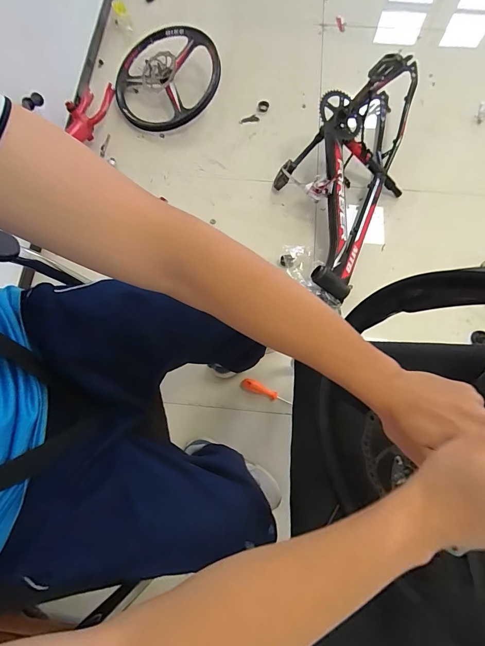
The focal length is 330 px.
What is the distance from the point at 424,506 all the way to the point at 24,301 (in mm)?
511

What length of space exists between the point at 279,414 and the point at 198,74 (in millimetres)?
1411

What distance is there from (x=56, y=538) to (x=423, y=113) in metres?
1.70

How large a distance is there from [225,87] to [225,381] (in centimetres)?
118.0

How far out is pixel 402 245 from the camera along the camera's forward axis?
4.127 feet

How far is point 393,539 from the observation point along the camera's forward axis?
0.23 metres

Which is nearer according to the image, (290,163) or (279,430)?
(279,430)

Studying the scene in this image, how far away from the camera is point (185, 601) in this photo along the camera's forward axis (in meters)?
0.24

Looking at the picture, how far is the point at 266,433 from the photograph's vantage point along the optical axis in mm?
966

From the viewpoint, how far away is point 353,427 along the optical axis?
536 mm

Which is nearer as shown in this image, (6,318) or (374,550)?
(374,550)

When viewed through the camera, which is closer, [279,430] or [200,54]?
[279,430]

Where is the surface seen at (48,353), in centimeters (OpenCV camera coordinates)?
(-26.1, 4.1, 44.9)

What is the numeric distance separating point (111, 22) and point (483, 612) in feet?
6.74

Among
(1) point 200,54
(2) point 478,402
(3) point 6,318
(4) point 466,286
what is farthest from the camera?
(1) point 200,54

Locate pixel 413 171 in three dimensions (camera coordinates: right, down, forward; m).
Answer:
(0.703, -0.625, 1.368)

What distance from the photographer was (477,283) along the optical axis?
33.7 cm

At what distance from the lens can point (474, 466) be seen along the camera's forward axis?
22.7 cm

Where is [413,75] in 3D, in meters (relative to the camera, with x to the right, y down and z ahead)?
(0.621, -0.902, 1.211)

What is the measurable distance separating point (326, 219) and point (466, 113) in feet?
2.50

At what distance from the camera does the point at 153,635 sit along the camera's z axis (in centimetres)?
21.7

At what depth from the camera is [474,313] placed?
104.1 centimetres

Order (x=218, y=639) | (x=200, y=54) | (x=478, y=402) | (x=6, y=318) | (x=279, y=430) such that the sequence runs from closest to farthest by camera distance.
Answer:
(x=218, y=639) < (x=478, y=402) < (x=6, y=318) < (x=279, y=430) < (x=200, y=54)
